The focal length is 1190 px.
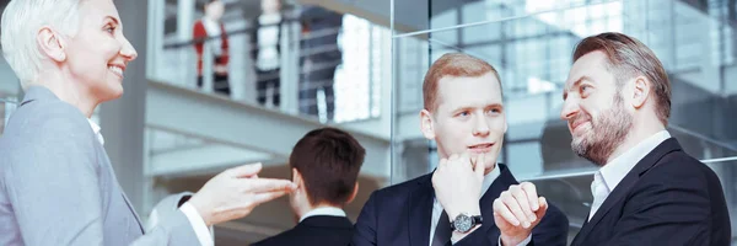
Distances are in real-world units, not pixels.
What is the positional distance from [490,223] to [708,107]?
1155mm

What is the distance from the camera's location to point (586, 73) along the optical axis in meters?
2.63

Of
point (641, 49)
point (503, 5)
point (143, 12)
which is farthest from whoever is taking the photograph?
point (143, 12)

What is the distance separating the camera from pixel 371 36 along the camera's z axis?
10.9 m

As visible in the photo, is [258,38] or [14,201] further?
[258,38]

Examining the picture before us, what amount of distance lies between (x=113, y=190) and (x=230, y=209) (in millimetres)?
270

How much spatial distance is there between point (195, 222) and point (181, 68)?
961 cm

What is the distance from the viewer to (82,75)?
7.62 ft

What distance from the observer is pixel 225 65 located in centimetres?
1088

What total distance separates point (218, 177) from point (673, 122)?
6.38 ft

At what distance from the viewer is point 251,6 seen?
1184cm

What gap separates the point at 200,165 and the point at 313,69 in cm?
234

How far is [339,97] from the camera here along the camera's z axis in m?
11.3

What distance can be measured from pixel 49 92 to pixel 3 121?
2.15 meters

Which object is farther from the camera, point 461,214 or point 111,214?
point 461,214

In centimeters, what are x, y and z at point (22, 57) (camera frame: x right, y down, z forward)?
(-68, -13, 234)

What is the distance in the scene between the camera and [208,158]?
481 inches

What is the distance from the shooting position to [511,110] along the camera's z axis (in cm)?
395

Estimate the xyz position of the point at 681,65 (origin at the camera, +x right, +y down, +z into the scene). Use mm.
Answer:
(980, -179, 3738)

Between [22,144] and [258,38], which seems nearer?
[22,144]

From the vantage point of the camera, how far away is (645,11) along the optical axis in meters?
3.64

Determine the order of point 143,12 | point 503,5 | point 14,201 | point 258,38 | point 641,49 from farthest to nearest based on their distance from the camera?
point 258,38, point 143,12, point 503,5, point 641,49, point 14,201

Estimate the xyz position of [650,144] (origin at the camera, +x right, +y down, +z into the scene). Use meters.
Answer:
(0.59, 0.05, 2.50)
